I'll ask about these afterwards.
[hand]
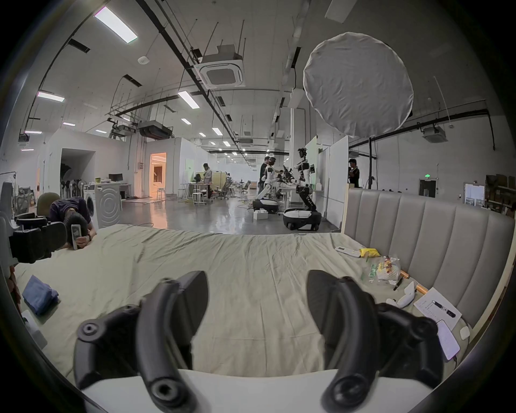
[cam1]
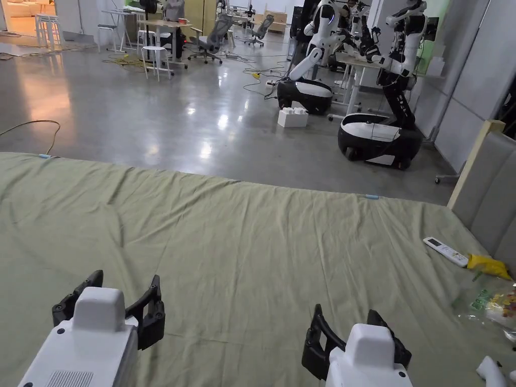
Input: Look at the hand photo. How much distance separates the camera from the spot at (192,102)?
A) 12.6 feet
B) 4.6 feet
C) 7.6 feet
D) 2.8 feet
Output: A) 12.6 feet
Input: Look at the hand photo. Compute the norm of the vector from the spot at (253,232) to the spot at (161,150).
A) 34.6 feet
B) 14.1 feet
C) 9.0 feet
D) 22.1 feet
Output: D) 22.1 feet
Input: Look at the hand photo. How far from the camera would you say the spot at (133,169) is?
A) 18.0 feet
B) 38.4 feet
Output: A) 18.0 feet
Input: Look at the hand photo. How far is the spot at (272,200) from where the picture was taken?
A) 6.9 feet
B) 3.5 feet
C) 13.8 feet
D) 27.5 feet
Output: C) 13.8 feet
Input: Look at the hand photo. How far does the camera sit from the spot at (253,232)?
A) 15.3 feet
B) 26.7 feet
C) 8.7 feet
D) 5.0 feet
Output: C) 8.7 feet
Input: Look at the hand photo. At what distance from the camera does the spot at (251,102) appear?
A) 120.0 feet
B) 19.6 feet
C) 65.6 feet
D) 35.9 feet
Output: B) 19.6 feet
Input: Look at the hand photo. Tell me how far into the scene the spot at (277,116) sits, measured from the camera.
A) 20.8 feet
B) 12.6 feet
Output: A) 20.8 feet
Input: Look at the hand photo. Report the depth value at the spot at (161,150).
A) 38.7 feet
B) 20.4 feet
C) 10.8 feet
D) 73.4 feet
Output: B) 20.4 feet
